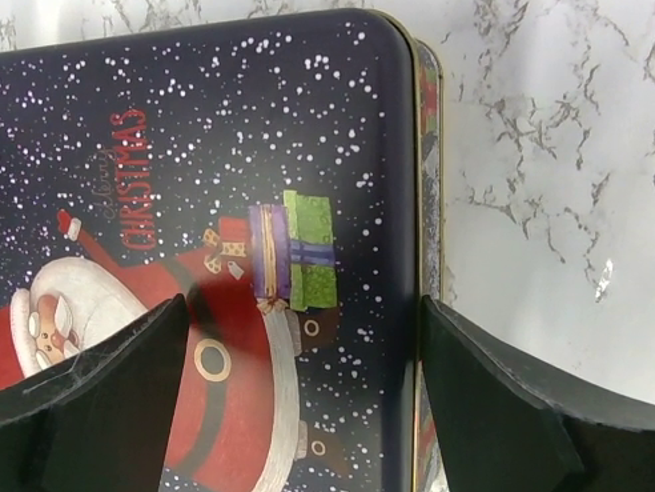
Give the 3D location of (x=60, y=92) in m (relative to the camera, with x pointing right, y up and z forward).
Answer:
(-0.081, 0.047, 0.154)

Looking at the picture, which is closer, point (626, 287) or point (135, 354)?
point (135, 354)

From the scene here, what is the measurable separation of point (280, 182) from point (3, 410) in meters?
0.081

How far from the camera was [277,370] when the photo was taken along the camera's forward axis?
0.146m

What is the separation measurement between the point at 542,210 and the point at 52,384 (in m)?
0.148

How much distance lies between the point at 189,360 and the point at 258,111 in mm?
76

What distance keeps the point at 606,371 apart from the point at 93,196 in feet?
0.569

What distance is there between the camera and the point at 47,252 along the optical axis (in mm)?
170

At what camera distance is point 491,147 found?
17.3 cm

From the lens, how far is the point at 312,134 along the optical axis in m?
0.129

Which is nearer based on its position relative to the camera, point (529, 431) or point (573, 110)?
point (529, 431)

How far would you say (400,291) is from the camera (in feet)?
0.434

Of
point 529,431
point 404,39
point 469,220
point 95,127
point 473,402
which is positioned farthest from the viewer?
point 469,220

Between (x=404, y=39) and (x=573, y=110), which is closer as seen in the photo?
(x=404, y=39)

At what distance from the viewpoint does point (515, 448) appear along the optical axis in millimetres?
83

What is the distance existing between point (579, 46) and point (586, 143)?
2.9 centimetres

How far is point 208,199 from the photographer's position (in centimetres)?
14.3

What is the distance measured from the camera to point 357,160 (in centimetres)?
12.7

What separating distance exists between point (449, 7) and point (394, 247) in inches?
3.53

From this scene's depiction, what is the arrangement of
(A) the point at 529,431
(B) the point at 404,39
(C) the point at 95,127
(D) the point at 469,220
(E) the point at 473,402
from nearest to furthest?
(A) the point at 529,431, (E) the point at 473,402, (B) the point at 404,39, (C) the point at 95,127, (D) the point at 469,220

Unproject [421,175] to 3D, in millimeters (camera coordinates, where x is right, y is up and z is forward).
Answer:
(24, 18, 135)

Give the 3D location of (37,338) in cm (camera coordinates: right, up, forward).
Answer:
(-10.1, -3.2, 17.7)

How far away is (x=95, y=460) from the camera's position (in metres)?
0.085
